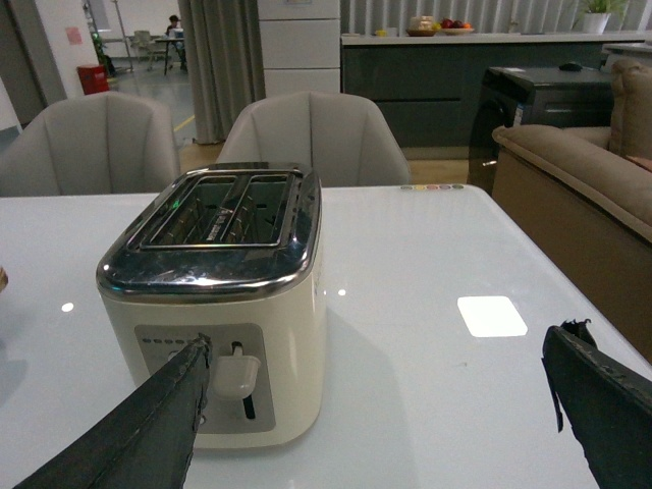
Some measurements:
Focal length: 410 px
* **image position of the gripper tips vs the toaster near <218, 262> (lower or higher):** lower
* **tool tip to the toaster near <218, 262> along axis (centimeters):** 15.2
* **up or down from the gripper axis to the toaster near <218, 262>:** down
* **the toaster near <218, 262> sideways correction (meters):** 0.080 left
